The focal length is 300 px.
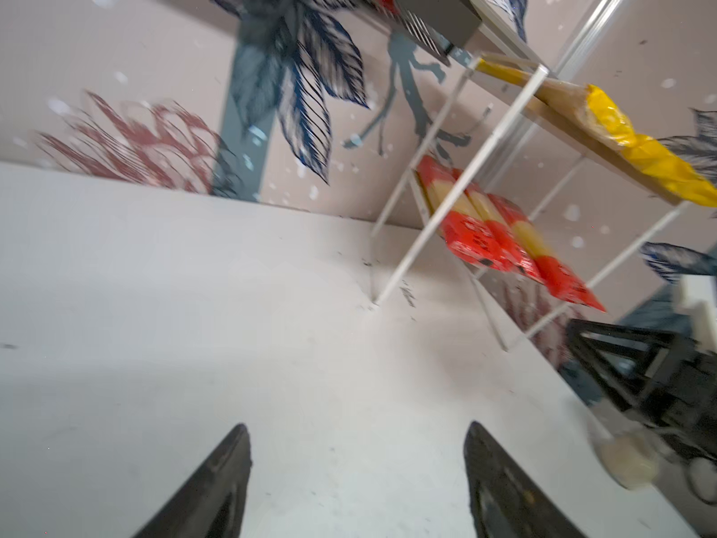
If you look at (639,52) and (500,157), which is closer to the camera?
(639,52)

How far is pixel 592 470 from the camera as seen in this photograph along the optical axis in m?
0.464

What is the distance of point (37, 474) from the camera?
202 mm

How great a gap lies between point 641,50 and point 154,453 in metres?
0.943

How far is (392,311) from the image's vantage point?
0.513 m

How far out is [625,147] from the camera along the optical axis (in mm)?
314

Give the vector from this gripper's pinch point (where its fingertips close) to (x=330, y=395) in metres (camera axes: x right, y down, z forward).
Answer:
(-0.031, 0.085, 0.253)

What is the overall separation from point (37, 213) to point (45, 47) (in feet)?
0.611

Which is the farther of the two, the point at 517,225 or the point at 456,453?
the point at 517,225

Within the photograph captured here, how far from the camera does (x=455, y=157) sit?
2.467 ft

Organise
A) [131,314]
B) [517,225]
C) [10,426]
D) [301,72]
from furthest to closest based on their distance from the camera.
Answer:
[517,225] → [301,72] → [131,314] → [10,426]

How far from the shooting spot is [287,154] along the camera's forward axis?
566 mm

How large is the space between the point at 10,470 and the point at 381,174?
0.658 meters

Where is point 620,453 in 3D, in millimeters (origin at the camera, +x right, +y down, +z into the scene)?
(401, 264, 472)

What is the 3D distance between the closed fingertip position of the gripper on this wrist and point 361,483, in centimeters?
24.8

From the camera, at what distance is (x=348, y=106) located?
0.562 meters

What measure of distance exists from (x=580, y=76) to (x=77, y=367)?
37.52 inches

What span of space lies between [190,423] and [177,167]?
39.2 centimetres

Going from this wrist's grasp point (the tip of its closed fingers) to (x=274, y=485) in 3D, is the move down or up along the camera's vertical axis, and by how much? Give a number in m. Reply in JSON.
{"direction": "down", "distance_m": 0.125}

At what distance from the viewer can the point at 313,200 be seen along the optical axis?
0.651 m

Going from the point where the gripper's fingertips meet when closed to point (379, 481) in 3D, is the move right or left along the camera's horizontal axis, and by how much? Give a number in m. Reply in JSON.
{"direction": "right", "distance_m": 0.023}

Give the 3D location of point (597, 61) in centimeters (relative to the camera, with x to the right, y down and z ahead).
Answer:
(50.5, -40.9, 63.4)

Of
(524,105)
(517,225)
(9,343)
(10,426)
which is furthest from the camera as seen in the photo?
(517,225)

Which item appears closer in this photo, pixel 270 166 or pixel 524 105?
pixel 524 105

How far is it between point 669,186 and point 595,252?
0.300 metres

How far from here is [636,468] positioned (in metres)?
0.458

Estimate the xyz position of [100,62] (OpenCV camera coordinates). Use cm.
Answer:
(-33.0, -24.6, 37.6)
